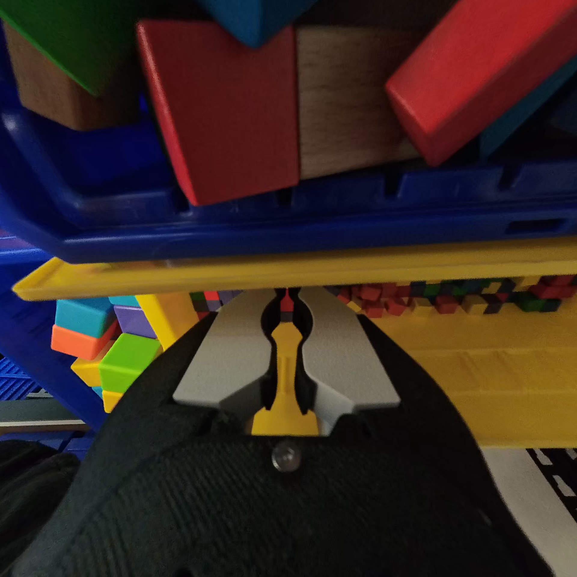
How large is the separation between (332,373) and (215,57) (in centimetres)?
7.8

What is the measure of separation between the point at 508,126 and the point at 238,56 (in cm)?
7.7

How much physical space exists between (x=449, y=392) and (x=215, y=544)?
0.14 meters

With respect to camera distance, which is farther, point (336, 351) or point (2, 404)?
point (2, 404)

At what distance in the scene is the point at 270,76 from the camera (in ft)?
0.17

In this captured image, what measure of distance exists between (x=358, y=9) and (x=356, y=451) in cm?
9.8

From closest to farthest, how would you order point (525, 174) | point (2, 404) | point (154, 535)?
point (154, 535) < point (525, 174) < point (2, 404)

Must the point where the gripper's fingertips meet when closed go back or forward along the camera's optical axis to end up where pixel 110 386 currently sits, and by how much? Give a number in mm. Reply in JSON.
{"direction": "forward", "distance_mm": 74}

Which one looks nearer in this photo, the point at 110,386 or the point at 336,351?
the point at 336,351

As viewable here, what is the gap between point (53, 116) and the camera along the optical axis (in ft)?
0.21

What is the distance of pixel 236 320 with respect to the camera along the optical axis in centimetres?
9.1

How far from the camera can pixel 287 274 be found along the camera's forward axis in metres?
0.07

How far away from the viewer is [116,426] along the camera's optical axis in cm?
5.8

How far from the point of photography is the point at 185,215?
0.248ft

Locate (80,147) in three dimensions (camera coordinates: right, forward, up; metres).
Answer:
(-0.064, 0.075, 0.044)

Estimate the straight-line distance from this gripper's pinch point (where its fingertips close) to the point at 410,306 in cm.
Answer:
9.9

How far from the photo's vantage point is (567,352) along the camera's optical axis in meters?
0.15

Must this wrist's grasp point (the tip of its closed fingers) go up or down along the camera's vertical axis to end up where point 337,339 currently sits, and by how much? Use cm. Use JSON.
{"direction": "down", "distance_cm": 3.2}

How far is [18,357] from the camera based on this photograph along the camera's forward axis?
0.816 ft

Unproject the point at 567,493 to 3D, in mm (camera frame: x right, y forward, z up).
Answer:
(319, 276, -234)

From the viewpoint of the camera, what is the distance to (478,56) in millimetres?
41

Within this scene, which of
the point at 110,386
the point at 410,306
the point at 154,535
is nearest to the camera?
the point at 154,535

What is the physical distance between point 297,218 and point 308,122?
0.02m

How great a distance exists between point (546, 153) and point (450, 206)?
31mm

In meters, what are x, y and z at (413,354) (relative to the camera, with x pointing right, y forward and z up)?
(0.080, 0.154, -0.042)

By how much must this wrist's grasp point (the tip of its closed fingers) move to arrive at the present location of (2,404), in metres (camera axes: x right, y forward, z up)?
(-0.720, 0.457, -0.305)

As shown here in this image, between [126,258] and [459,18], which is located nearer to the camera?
[459,18]
